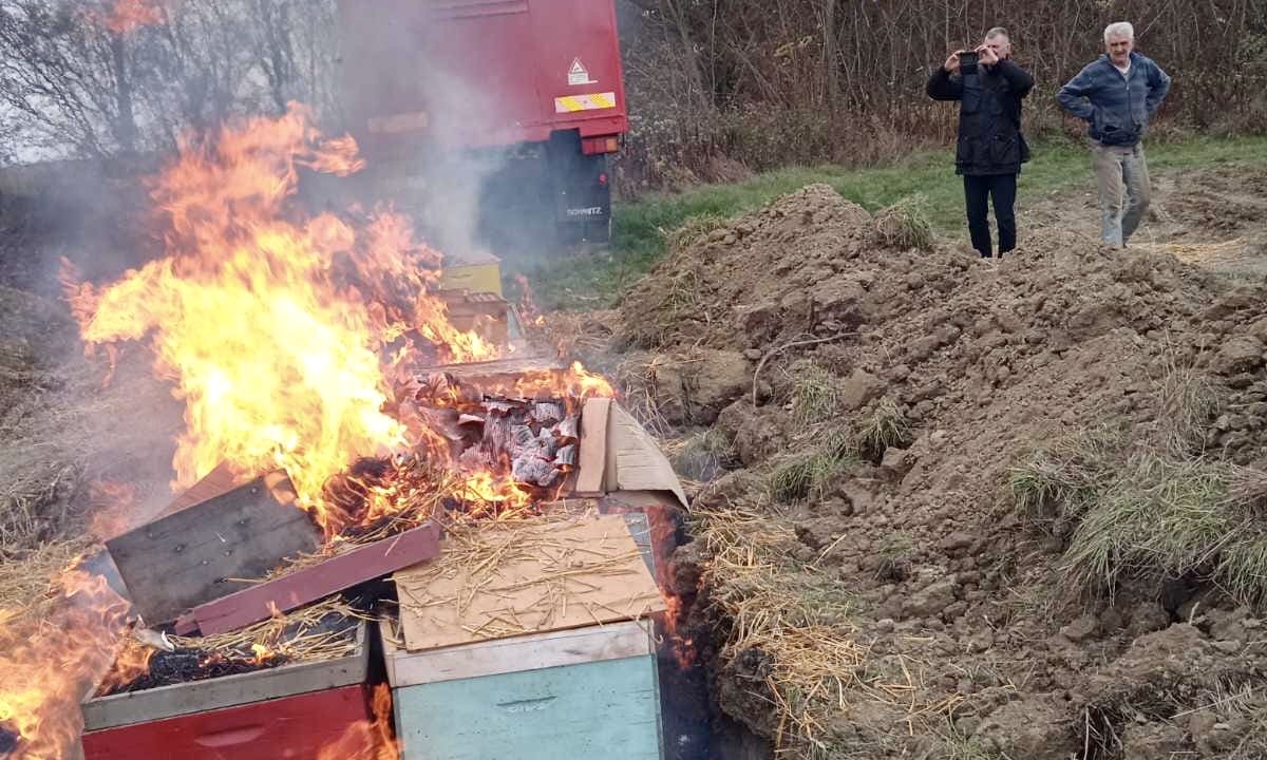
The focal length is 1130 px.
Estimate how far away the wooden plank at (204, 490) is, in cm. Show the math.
Edges: (160, 517), (228, 466)
Actual span ~ 35.6 cm
Span in the image = sqrt((228 - 160)**2 + (517 - 466)**2) = 85 px
Distance from the camera = focal length * actual span / span in the image = 1130 * 35.6 / 85 = 473.3 cm
